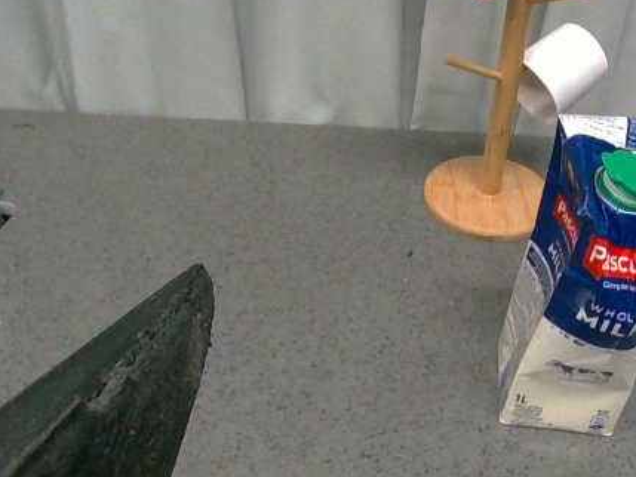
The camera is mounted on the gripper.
- Determine which is closer to the fingertips between the milk carton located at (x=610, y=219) and the cup located at (x=567, y=61).
Options: the cup | the milk carton
- the milk carton
